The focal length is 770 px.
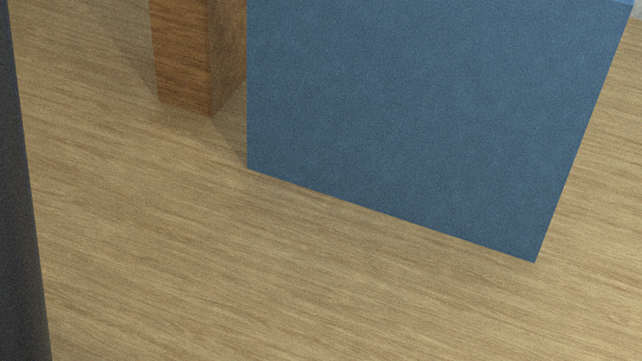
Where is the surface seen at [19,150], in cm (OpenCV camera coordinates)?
(-11.3, -1.1, 28.8)

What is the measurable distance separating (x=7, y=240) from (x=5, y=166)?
0.031 metres

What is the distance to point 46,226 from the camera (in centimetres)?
199.0

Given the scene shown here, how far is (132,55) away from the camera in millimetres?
2580

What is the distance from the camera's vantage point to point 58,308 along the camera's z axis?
180.4 cm

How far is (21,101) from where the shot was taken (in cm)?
236.0

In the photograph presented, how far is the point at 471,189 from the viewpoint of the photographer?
1926mm

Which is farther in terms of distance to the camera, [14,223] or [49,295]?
[49,295]

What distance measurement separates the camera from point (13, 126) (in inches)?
11.09

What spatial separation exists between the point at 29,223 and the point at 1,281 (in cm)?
2.5

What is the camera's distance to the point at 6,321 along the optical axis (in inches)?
12.08

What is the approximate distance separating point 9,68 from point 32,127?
2.138 m

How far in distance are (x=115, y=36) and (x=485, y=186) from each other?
1443mm

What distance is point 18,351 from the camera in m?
0.317

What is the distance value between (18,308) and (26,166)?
0.190 feet

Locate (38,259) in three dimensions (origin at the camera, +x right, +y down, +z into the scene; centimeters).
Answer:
(-11.7, 3.3, 31.8)

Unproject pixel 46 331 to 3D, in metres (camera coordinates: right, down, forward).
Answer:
(-0.119, 0.065, 0.333)

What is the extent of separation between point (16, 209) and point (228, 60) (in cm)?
208.1

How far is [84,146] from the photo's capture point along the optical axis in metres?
2.229
